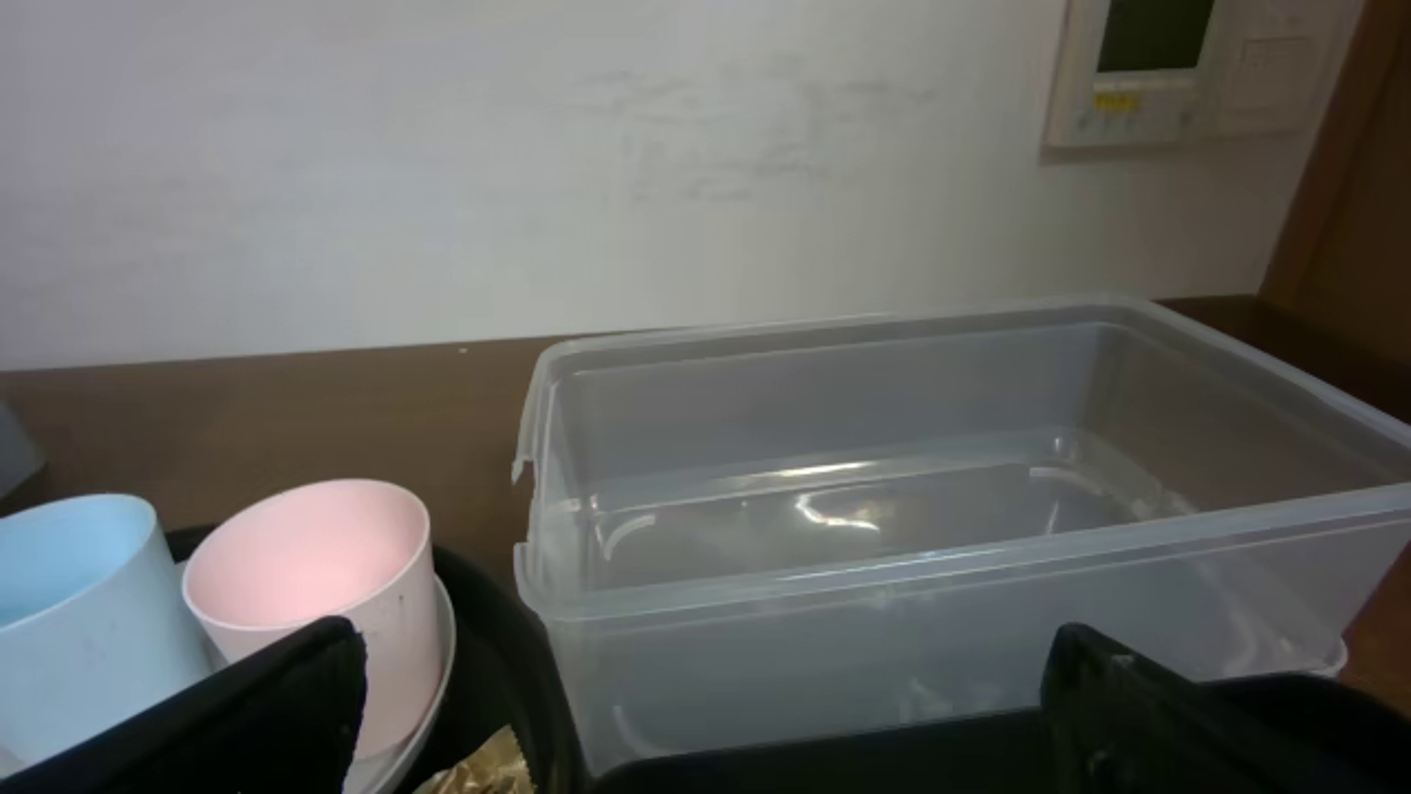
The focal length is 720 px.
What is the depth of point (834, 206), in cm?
60.0
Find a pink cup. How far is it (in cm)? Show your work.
Position in the image: (320, 552)
Edge pixels: (237, 515), (440, 666)
Size in pixels = √((440 − 237)² + (666 − 515)²) = 253 px
Real size ≈ 9.3 cm
Distance = focal length × real size / size in pixels = 720 × 9.3 / 253 = 26.5 cm
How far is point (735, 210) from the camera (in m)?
0.595
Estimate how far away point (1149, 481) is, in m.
0.386
